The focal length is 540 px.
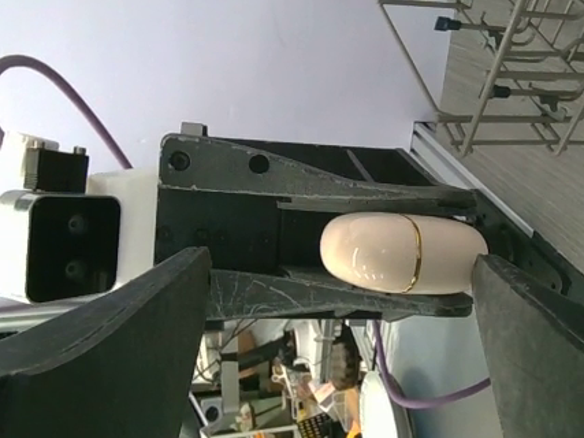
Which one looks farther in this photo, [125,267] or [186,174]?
[125,267]

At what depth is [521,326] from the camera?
0.101 meters

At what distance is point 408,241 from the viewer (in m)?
0.145

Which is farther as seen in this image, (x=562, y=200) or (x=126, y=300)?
(x=562, y=200)

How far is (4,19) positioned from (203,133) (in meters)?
0.578

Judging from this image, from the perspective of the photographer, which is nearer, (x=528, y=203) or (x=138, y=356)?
(x=138, y=356)

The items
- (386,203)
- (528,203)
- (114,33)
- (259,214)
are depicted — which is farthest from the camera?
(114,33)

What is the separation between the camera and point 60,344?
0.083m

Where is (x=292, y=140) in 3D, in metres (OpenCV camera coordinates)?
(0.001, -0.117, 0.797)

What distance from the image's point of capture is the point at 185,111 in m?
0.757

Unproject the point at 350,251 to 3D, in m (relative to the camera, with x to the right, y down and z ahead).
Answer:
(0.017, 0.009, 0.151)

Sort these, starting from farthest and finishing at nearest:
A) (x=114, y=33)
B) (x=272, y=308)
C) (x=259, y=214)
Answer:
(x=114, y=33) → (x=259, y=214) → (x=272, y=308)

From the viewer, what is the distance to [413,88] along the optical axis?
781mm

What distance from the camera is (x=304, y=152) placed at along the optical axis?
22.8cm

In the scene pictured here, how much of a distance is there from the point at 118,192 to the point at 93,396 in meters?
0.163

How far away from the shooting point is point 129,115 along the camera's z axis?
0.750m

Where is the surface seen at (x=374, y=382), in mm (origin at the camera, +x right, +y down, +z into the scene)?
(142, 280, 923)

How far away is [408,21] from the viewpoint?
73.0cm

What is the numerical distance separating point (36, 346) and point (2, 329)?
83.0cm

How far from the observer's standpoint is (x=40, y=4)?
669 millimetres

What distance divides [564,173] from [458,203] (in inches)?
14.52

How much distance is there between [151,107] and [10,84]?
17.2 cm

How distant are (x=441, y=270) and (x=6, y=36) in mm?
704
